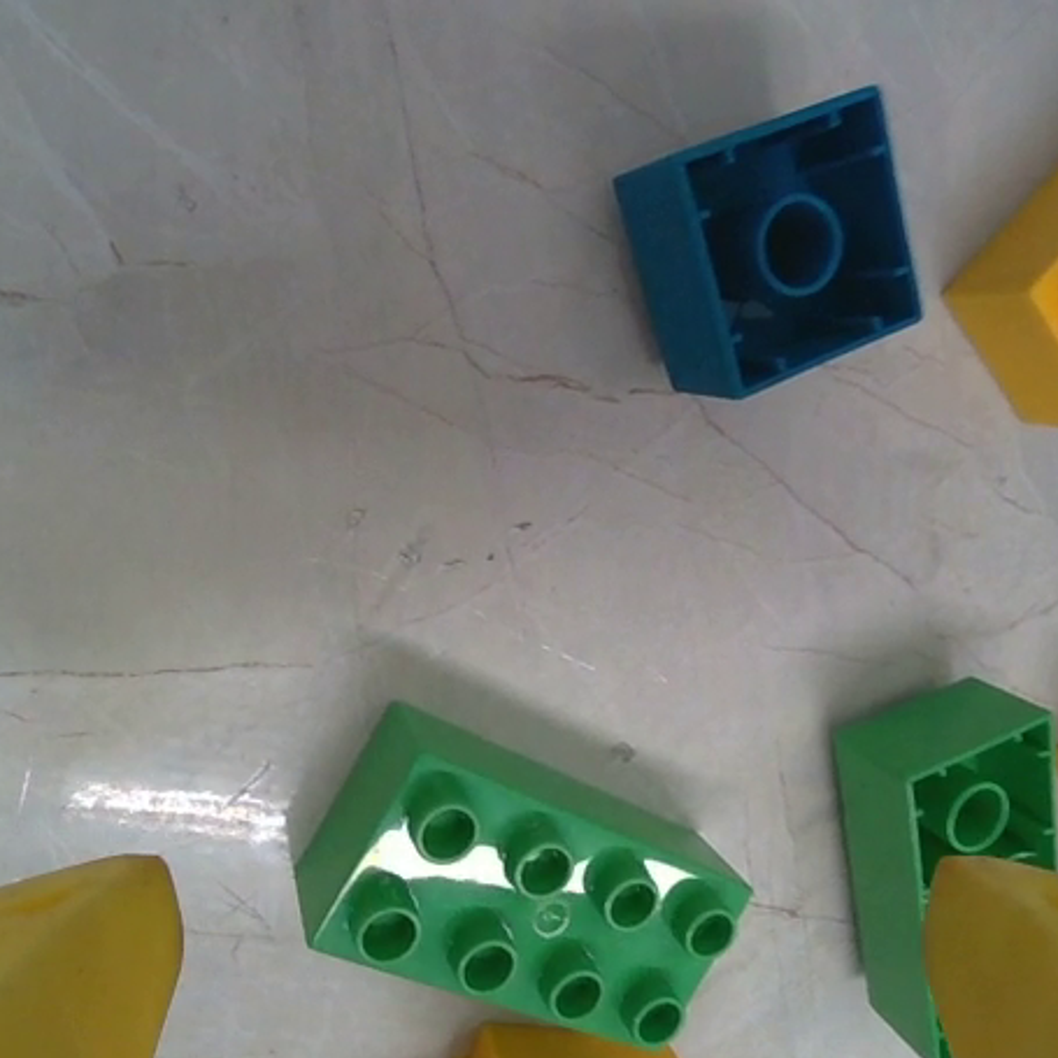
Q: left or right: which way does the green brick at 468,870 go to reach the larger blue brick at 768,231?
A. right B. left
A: A
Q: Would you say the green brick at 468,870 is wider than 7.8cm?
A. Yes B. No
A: B
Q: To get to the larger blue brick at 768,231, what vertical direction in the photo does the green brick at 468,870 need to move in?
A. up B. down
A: A
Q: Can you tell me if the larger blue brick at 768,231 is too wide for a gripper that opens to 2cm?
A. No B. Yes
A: B
